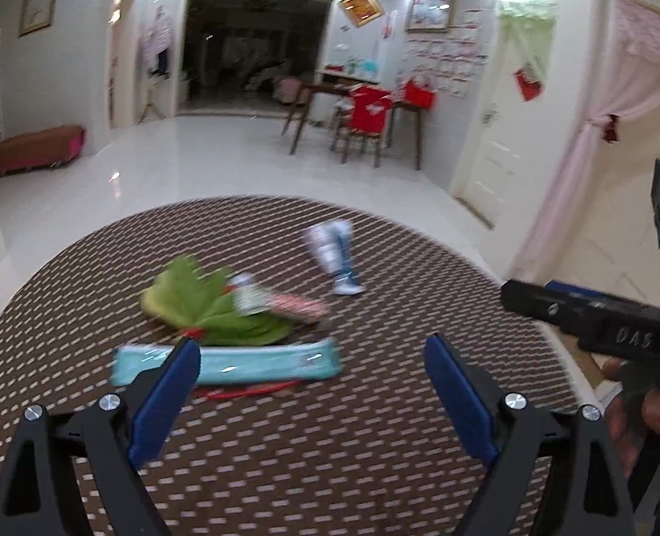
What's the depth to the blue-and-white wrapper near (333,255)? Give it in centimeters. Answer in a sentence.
The depth at the blue-and-white wrapper near (333,255) is 31 cm.
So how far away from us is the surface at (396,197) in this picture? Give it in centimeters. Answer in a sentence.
The range from the camera to the surface at (396,197) is 255 cm.
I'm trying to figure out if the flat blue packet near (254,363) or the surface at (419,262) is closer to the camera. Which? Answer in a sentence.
Of the two, the flat blue packet near (254,363) and the surface at (419,262), the one nearest the camera is the flat blue packet near (254,363).
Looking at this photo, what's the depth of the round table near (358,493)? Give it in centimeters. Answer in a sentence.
The distance between the lens and the round table near (358,493) is 15 cm.
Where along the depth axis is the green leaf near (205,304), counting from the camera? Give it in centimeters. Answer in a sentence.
The range from the camera to the green leaf near (205,304) is 22 cm.
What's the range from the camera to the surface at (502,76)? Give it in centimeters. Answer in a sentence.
The surface at (502,76) lies at roughly 205 cm from the camera.
